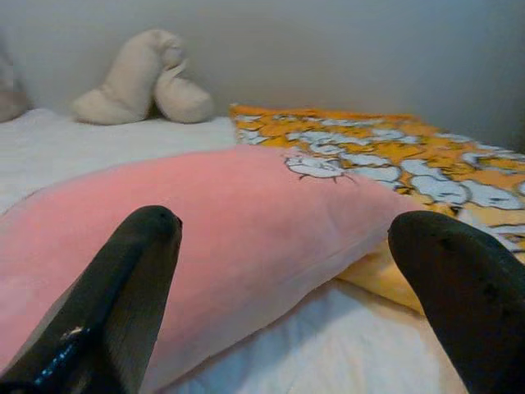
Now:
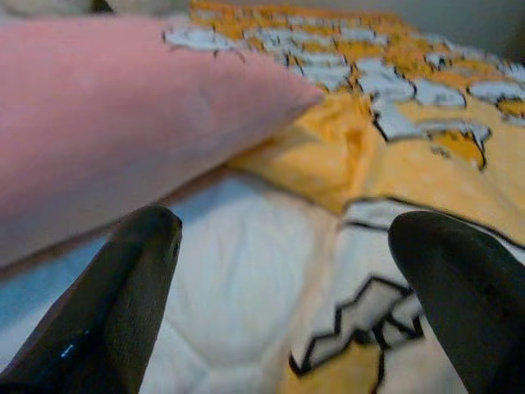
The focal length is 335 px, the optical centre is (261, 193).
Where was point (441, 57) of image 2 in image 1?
[476, 157]
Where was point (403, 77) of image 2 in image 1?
[450, 178]
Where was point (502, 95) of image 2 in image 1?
out of view
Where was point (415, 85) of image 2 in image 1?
[466, 187]
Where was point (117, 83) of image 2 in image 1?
[268, 211]
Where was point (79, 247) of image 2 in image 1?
[216, 366]
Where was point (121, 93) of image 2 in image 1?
[272, 220]
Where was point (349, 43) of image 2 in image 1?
[387, 145]
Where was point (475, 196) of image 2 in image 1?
out of view
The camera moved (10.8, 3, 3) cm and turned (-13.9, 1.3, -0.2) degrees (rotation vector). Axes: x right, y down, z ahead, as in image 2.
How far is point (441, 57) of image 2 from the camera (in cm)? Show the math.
Same point in image 1: (476, 157)
Lens distortion: small
Without the rotation = (476, 157) rotated by (13.9, -1.3, 0.2) degrees = (478, 73)
Shift in x = 478 - 441 = 37 px
Pixels from centre = 478 - 261 = 217 px
Depth = (focal length · move right - pixels from centre · move ahead) / shift = (335 · 10.8 - 217 · 3) / 37 = (3618 - 651) / 37 = 2967 / 37 = 80.2 cm
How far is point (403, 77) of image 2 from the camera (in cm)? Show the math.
Same point in image 1: (450, 178)
Lens distortion: small
Without the rotation = (450, 178) rotated by (13.9, -1.3, 0.2) degrees = (448, 95)
Shift in x = 448 - 403 = 45 px
Pixels from centre = 448 - 261 = 187 px
Depth = (focal length · move right - pixels from centre · move ahead) / shift = (335 · 10.8 - 187 · 3) / 45 = (3618 - 561) / 45 = 3057 / 45 = 67.9 cm
